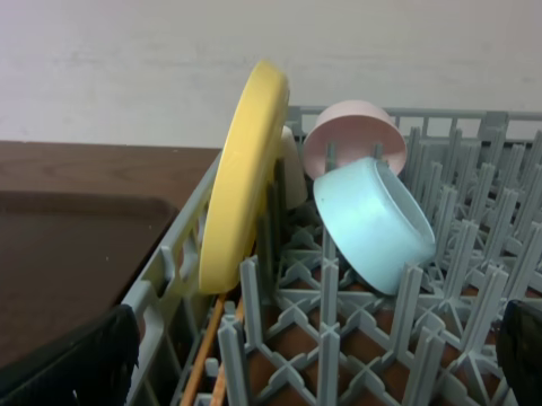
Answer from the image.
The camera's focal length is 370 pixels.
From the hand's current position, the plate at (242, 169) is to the left.
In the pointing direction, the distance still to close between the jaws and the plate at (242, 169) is 12.4 cm.
